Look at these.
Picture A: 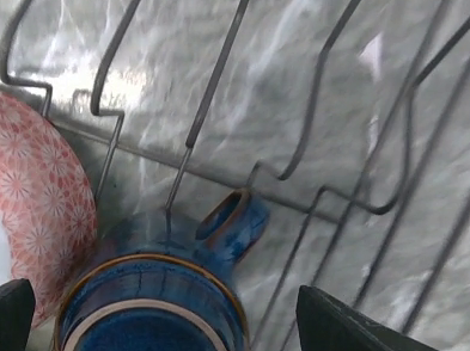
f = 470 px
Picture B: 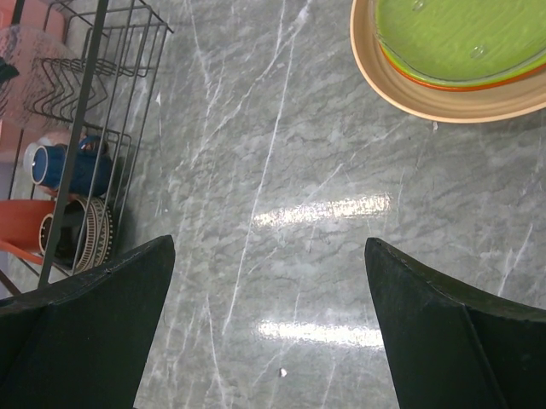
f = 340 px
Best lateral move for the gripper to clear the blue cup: right.
